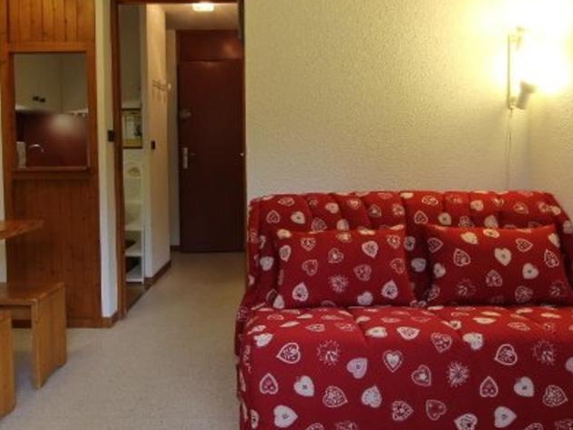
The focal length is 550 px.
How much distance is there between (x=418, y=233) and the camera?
92.1 inches

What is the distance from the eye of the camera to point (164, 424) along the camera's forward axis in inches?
83.9

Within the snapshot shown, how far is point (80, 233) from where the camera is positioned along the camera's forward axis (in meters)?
3.24

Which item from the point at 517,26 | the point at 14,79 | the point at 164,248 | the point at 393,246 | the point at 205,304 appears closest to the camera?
the point at 393,246

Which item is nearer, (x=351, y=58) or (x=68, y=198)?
(x=351, y=58)

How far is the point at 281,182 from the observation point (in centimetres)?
272

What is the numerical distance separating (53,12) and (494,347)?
9.49ft

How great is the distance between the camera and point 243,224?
556cm

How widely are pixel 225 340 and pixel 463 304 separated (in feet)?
4.74

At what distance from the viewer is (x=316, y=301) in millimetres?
2083

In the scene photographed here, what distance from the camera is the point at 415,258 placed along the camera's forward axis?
229cm

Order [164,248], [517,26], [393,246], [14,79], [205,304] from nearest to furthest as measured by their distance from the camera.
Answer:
[393,246], [517,26], [14,79], [205,304], [164,248]

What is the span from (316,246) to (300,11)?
123cm

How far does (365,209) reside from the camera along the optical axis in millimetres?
2395

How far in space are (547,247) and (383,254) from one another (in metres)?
0.64

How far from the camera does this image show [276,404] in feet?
5.53

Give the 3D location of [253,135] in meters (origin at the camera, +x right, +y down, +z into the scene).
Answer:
(-0.16, -0.40, 2.69)

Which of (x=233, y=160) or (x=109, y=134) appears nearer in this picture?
(x=109, y=134)

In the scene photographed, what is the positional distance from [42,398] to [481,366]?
1773mm

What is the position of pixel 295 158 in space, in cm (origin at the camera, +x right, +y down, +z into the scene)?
(4, -28, 271)

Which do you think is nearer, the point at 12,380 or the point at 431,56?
the point at 12,380

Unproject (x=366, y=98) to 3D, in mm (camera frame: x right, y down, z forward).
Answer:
(394, -576, 2691)

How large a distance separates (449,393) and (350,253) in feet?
2.05
